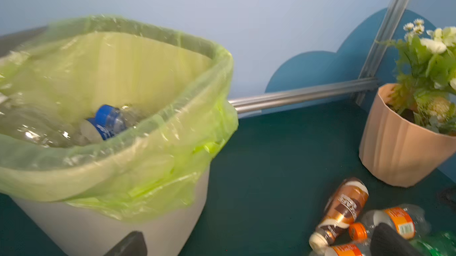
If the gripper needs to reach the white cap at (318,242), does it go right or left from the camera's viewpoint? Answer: right
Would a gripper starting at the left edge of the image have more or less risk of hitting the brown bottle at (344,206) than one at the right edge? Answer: less
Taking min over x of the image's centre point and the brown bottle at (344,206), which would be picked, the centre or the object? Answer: the centre
